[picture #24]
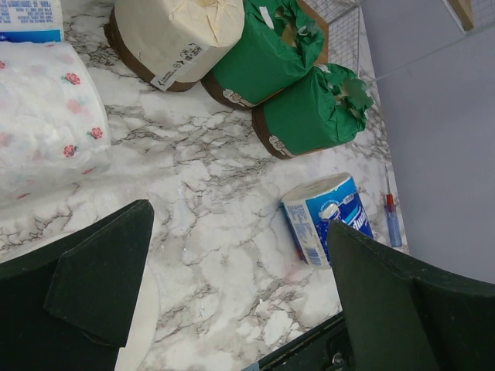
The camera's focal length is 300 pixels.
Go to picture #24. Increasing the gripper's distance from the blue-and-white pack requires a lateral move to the left.
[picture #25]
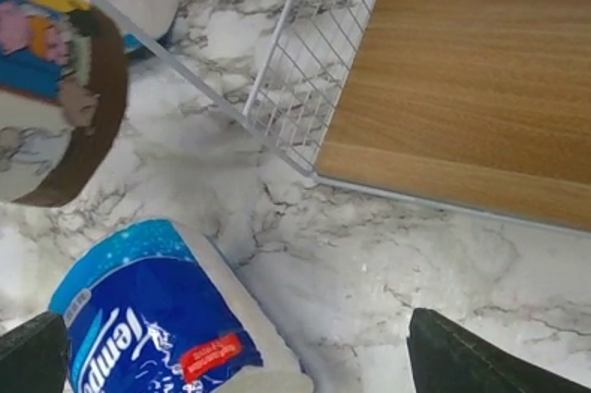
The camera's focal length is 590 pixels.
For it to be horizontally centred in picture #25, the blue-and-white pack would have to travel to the right.
